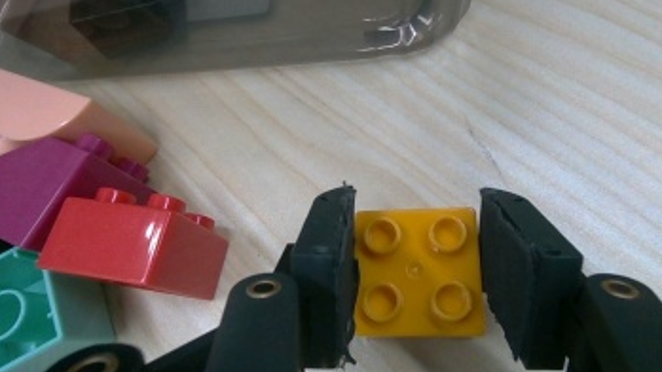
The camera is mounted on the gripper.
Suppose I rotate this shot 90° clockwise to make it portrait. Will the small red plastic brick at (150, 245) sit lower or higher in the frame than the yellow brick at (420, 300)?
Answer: Higher
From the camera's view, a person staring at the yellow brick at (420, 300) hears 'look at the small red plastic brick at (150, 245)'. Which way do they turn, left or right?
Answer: Left
